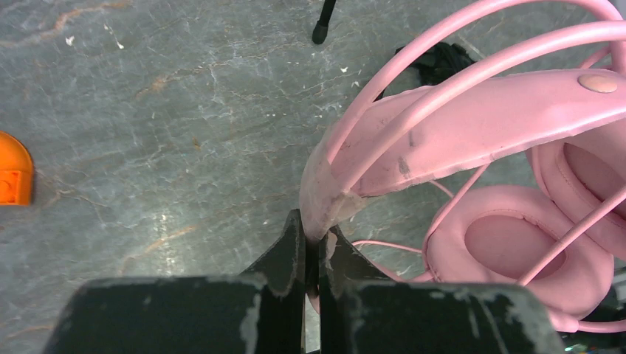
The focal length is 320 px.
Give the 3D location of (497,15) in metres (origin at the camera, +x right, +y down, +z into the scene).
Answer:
(0.297, -0.270, 0.524)

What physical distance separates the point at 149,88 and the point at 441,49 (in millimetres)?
358

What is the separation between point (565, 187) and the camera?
17.4cm

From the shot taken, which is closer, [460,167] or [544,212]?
[460,167]

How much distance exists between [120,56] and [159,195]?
0.161 meters

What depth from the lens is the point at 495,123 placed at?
10.8 cm

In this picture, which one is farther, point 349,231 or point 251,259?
point 349,231

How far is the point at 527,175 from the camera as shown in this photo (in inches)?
19.94

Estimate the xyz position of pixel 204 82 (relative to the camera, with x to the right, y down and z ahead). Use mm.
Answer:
(-134, -113, 376)

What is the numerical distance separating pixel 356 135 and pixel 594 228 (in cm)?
15.9

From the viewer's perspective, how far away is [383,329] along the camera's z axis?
31 millimetres

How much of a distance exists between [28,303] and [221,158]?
230 millimetres

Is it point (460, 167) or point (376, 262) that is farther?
point (376, 262)

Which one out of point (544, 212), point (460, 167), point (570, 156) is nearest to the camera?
point (460, 167)

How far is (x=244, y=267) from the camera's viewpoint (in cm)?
36.7

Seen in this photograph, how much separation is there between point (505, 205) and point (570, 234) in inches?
1.64

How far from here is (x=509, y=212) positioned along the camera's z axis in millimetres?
210

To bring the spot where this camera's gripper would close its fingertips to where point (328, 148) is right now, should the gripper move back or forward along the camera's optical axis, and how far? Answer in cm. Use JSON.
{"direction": "back", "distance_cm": 4.4}

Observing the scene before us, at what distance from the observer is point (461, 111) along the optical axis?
0.111 meters

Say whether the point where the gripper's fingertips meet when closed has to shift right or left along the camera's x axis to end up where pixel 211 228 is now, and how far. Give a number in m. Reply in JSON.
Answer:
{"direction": "left", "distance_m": 0.119}

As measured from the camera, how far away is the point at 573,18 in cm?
57.9

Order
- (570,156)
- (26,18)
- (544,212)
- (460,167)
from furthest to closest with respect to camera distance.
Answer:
1. (26,18)
2. (544,212)
3. (570,156)
4. (460,167)

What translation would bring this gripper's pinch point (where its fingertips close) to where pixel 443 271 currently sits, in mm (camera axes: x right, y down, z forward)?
(82, 41, 55)

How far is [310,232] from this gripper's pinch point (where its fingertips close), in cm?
3.7

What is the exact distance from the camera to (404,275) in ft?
1.394

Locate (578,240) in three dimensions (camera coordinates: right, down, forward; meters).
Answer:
(0.152, 0.037, 0.185)

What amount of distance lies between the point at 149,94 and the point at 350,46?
0.262 meters
